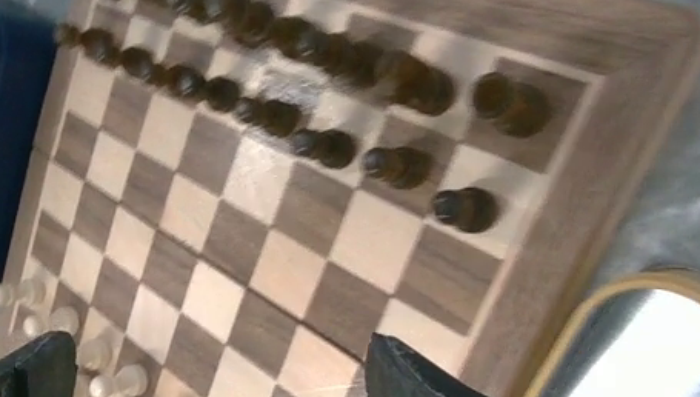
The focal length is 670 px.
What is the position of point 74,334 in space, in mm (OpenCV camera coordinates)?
(-150, 74, 342)

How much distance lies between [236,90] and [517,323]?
14.9 centimetres

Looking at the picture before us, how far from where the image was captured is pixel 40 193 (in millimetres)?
361

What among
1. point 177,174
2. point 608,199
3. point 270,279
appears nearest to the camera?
point 608,199

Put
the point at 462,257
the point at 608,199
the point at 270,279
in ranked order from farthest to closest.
the point at 270,279
the point at 462,257
the point at 608,199

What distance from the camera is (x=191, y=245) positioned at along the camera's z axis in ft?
0.985

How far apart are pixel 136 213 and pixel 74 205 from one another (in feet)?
0.165

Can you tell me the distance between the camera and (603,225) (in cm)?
21.7

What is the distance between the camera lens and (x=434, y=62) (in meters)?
0.246

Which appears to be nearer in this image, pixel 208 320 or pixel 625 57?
pixel 625 57

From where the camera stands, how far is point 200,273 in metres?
0.296

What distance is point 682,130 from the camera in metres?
0.230

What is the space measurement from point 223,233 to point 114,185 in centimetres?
7.7

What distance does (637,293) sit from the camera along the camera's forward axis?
0.228m

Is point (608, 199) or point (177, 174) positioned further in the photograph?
point (177, 174)

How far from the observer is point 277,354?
10.75 inches

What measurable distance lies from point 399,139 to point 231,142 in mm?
80

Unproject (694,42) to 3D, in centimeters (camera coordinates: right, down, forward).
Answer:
(9.5, -4.3, 20.8)

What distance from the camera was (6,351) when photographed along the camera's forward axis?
1.215 feet

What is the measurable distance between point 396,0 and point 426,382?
7.05 inches

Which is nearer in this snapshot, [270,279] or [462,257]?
[462,257]

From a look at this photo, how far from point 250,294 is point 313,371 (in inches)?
1.72

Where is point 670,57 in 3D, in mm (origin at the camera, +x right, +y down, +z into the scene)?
(89, -39, 210)
